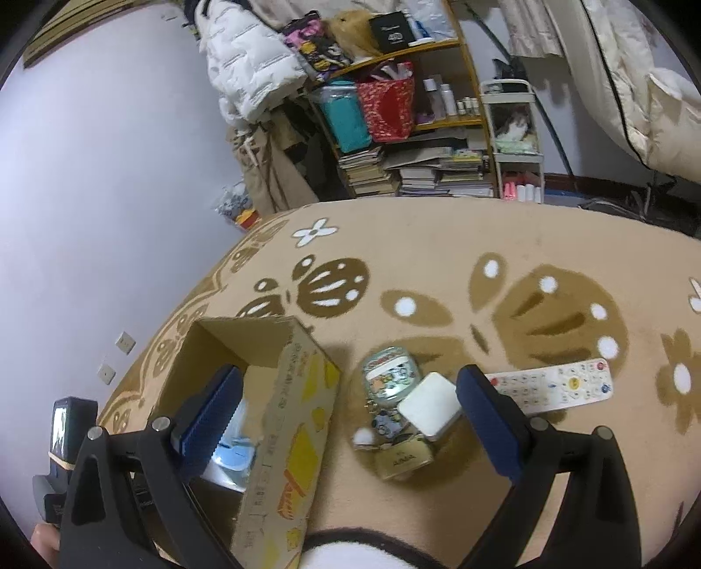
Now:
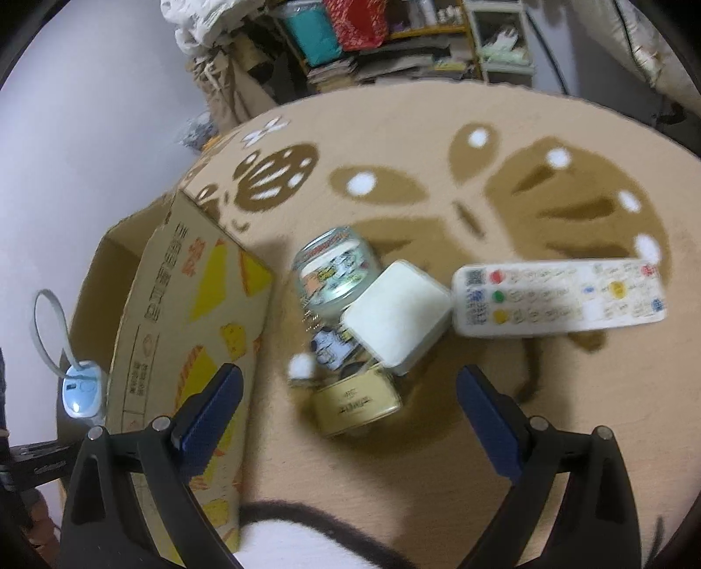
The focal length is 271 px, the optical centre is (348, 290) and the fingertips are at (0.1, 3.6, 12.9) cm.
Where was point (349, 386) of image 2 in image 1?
[399, 448]
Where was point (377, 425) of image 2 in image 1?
[417, 471]
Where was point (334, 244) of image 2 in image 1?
[392, 358]
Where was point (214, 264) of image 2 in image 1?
[312, 368]
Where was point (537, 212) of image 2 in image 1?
[527, 331]
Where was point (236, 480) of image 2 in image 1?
[307, 515]
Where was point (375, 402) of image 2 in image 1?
[416, 458]
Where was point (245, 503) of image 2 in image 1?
[312, 531]
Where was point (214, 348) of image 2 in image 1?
[309, 424]
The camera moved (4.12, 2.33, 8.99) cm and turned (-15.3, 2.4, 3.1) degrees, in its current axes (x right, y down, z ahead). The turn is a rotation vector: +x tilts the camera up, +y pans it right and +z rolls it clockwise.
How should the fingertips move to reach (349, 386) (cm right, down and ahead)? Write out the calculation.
Same point in image 1: (399, 448)
Lens distortion: too large to triangulate
Estimated depth ≈ 14.5 cm
Right of the camera ≈ 0.0 cm
Down from the camera ≈ 5.3 cm
From the fingertips = (right, down, depth) - fingertips = (0.0, 5.3, 14.5) - (0.1, 3.6, 12.9) = (-0.1, 1.7, 1.6) cm
If I closed now, would that point be between the fingertips? no
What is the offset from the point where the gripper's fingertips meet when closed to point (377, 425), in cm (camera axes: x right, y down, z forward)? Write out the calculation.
Same point in image 1: (417, 471)
Lens distortion: too large to triangulate
Estimated depth ≈ 13.6 cm
Right of the camera ≈ 1.6 cm
Down from the camera ≈ 7.4 cm
From the fingertips = (right, down, depth) - fingertips = (1.6, 7.4, 13.6) - (0.1, 3.6, 12.9) = (1.5, 3.8, 0.7) cm
If I closed now, would that point be between the fingertips? no
